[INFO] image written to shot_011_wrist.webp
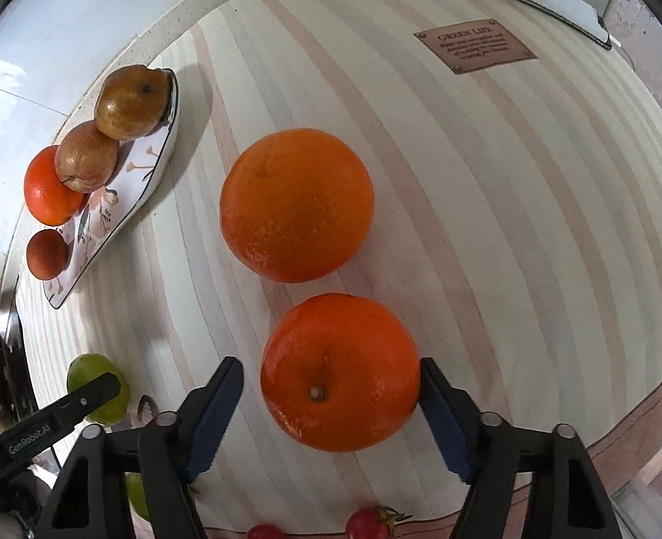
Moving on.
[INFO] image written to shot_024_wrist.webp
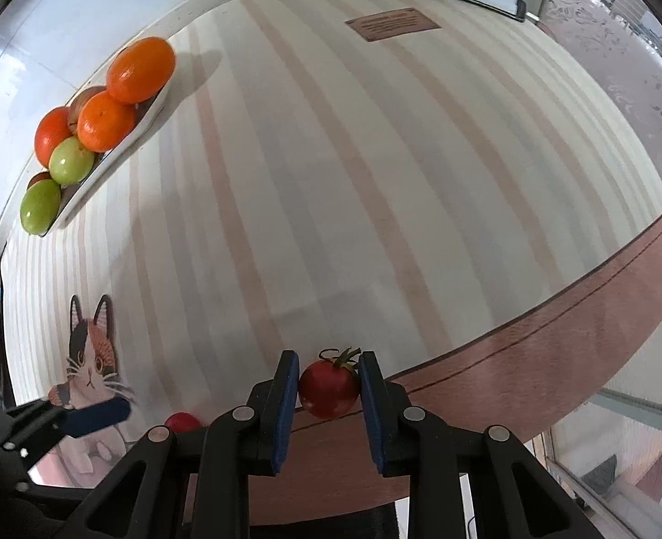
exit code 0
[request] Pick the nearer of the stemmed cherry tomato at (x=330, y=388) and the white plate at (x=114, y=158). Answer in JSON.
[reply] {"answer": "stemmed cherry tomato"}
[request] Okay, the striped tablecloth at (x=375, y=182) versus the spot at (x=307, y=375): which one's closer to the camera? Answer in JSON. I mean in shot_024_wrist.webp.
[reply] {"answer": "spot at (x=307, y=375)"}
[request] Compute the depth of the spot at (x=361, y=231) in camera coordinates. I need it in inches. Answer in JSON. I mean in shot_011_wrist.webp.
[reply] {"answer_in": 4.2}
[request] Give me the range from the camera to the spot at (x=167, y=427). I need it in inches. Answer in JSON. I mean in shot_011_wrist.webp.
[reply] {"answer_in": 2.5}
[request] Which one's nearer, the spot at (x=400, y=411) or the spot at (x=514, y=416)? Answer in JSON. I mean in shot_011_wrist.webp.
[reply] {"answer": "spot at (x=400, y=411)"}
